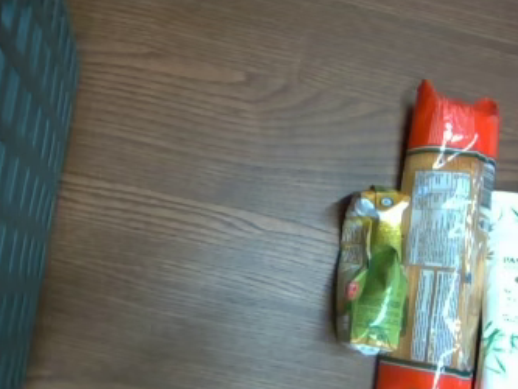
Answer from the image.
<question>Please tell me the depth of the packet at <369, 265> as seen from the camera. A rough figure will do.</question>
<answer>0.40 m</answer>
